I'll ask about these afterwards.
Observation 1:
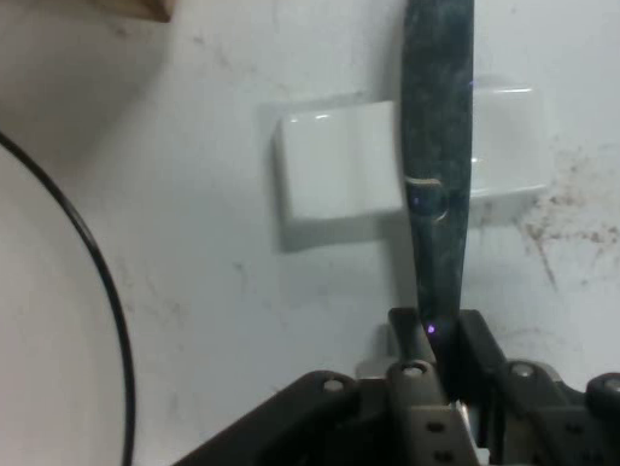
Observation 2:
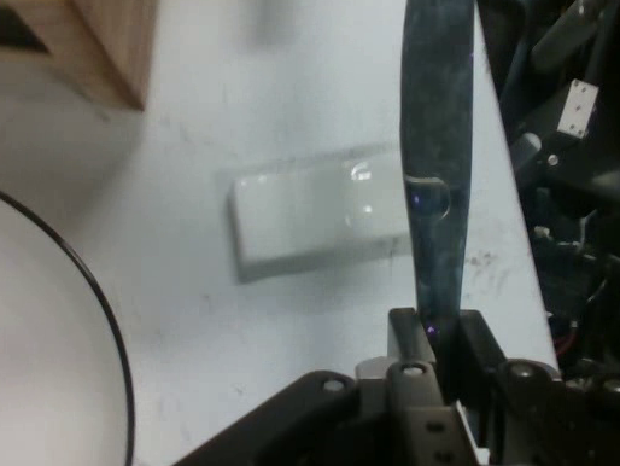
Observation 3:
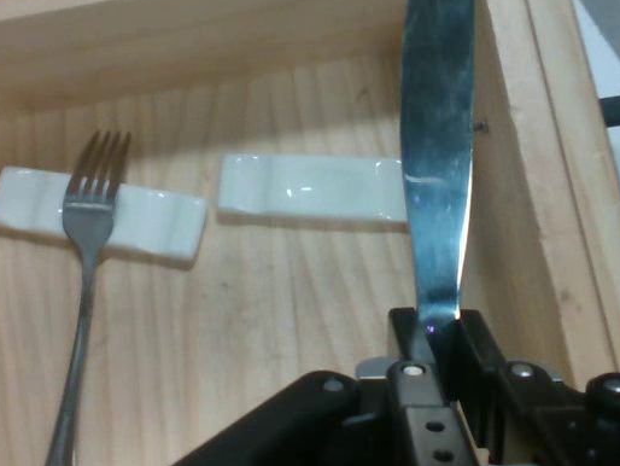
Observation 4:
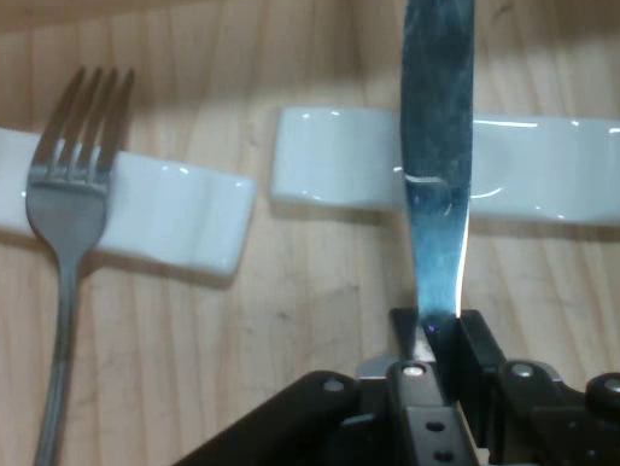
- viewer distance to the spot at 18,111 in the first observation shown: 20.2 cm
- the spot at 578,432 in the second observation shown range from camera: 11.1 cm
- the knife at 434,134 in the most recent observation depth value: 18.2 cm
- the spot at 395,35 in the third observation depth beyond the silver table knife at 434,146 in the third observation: 19.7 cm
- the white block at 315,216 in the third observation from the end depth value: 25.0 cm
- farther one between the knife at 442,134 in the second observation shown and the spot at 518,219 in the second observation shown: The spot at 518,219 in the second observation shown
